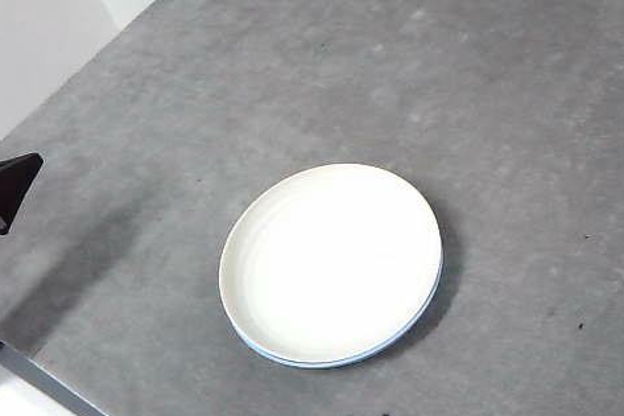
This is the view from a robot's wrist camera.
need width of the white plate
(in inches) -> Roughly 7.9 in
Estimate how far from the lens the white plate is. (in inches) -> Roughly 21.5 in
